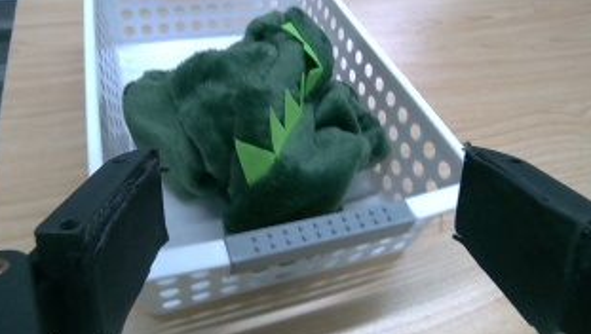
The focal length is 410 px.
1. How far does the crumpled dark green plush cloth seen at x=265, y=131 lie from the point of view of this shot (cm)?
17.8 cm or so.
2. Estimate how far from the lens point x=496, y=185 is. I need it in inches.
It's about 3.5 in away.
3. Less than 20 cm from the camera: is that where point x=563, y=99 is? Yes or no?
No.
